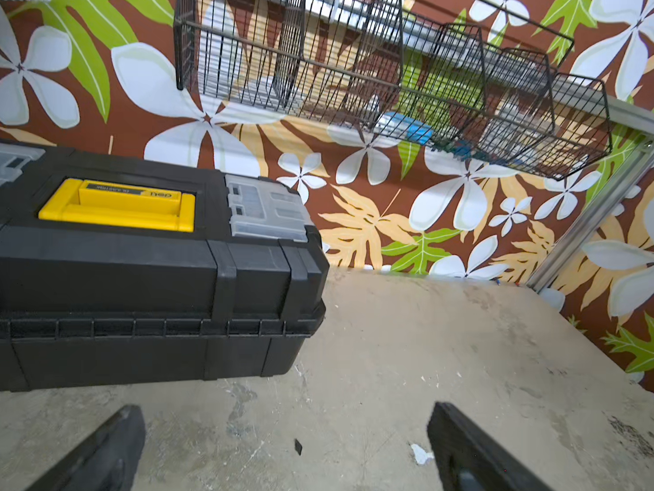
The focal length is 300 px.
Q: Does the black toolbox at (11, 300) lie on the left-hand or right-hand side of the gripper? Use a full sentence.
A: Measured against the claw, the black toolbox at (11, 300) lies left.
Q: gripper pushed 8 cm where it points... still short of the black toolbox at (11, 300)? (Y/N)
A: Y
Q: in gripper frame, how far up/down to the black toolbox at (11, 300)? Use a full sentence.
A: In the tool frame, the vertical correction needed to align with the black toolbox at (11, 300) is 4.8 cm down.
